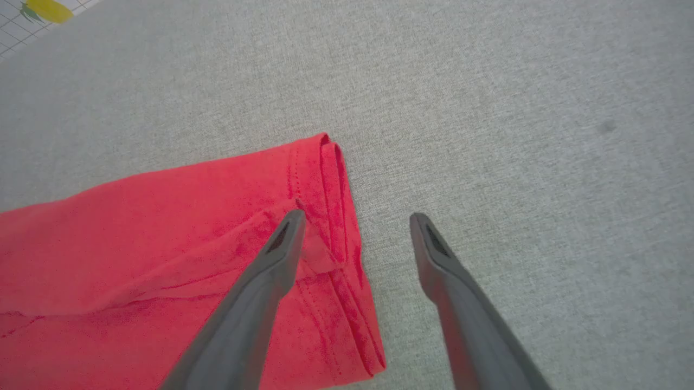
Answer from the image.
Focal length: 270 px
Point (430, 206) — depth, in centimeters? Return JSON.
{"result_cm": 13.6}

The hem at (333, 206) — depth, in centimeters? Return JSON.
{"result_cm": 13.3}

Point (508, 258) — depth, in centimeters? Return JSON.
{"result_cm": 12.6}

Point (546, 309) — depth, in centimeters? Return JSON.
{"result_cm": 11.9}

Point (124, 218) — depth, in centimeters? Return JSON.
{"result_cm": 15.6}

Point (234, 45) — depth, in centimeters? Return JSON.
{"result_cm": 19.1}

